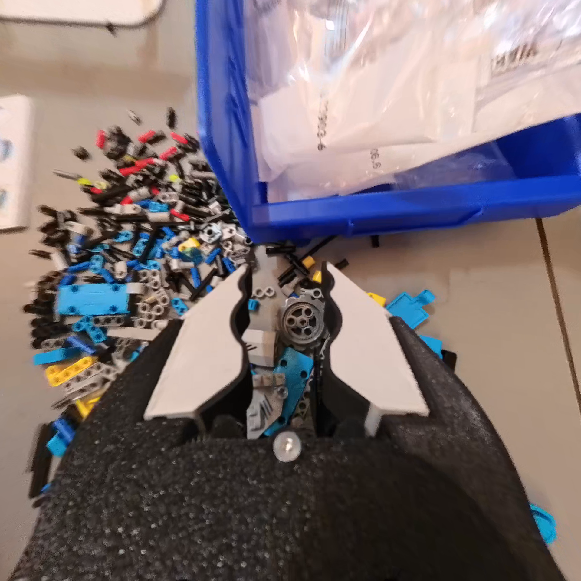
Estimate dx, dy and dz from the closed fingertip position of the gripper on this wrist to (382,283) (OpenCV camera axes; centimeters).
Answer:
(7.1, 1.0, 3.5)

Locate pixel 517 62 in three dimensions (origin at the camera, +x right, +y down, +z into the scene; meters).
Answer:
(0.111, -0.111, 0.119)

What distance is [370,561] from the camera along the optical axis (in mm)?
38

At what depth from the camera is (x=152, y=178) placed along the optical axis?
0.20 metres

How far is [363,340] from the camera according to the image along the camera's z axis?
0.08 metres

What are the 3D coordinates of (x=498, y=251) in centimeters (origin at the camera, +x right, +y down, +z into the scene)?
(15.9, -3.0, 18.7)

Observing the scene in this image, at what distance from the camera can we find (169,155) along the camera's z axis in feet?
0.68

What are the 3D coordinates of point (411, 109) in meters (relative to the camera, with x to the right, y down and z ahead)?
(0.055, -0.082, 0.111)

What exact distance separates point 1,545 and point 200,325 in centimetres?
24.4

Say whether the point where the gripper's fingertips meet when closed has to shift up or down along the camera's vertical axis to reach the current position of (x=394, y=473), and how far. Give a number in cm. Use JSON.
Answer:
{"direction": "down", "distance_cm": 5.1}

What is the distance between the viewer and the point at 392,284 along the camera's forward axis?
0.19 m

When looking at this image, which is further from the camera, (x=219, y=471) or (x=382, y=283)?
(x=382, y=283)

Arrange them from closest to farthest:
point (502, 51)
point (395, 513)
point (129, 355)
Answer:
point (395, 513)
point (502, 51)
point (129, 355)

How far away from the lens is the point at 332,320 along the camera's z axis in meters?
0.10

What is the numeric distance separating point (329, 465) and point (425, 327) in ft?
0.53

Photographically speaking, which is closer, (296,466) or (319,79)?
(296,466)

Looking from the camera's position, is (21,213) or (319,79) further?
(21,213)

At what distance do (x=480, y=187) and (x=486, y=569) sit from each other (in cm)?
16.8

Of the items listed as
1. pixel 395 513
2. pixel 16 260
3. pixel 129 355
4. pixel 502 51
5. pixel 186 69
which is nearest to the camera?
pixel 395 513

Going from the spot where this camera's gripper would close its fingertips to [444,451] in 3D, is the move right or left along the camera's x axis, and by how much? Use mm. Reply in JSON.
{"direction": "right", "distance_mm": 35}

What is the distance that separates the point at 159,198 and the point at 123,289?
0.256ft

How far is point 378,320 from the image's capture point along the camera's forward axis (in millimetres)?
91

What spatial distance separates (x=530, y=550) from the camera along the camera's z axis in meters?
0.04

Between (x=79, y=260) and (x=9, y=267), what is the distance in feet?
0.21

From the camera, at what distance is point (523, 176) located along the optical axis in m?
0.17

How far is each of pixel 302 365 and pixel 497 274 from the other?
16.2 centimetres

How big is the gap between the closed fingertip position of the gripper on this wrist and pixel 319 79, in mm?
103
